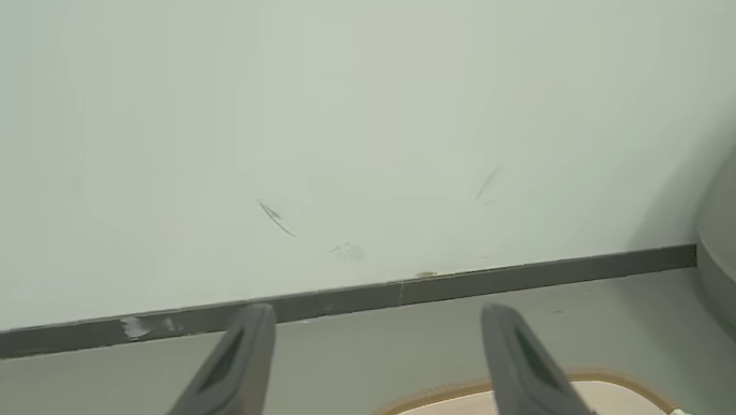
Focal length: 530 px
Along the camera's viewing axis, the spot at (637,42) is 54.3 centimeters out.
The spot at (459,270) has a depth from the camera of 71.3 centimeters.
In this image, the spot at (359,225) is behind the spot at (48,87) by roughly 15.7 centimeters.
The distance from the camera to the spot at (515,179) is 62.9 centimeters.
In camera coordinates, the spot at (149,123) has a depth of 51.4 centimeters.
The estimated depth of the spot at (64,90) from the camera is 48.1 centimeters.
